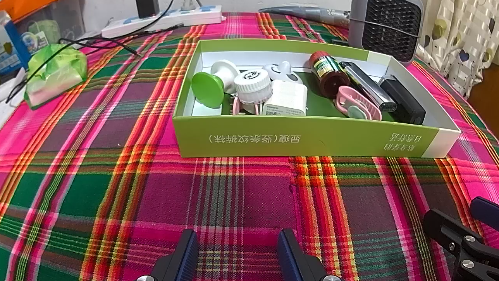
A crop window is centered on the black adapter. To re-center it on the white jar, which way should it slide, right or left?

Right.

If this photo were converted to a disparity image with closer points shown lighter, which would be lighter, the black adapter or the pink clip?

The pink clip.

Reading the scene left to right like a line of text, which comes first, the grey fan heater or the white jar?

The white jar.

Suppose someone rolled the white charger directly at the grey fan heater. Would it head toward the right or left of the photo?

Right.

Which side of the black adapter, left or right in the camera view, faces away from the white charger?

Left.

